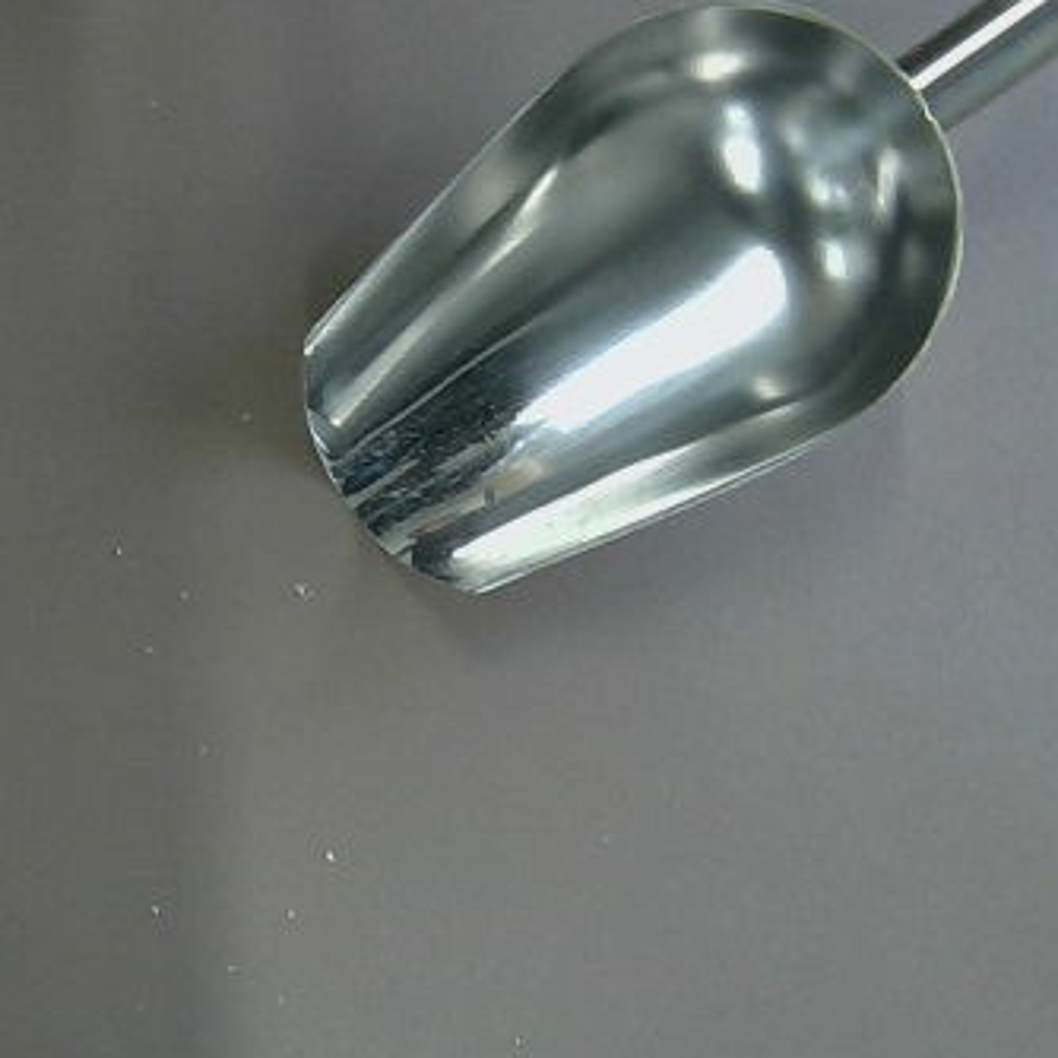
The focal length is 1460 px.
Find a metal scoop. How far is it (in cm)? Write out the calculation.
Position in the image: (635, 289)
Edge pixels: (728, 4), (936, 315)
Apparent size = sqrt((936 - 728)**2 + (315 - 4)**2) = 374 px
True size ~ 8.0 cm
Depth = focal length * true size / apparent size = 1460 * 8.0 / 374 = 31.2 cm
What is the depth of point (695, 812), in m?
0.343
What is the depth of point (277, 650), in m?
0.345
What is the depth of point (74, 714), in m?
0.345
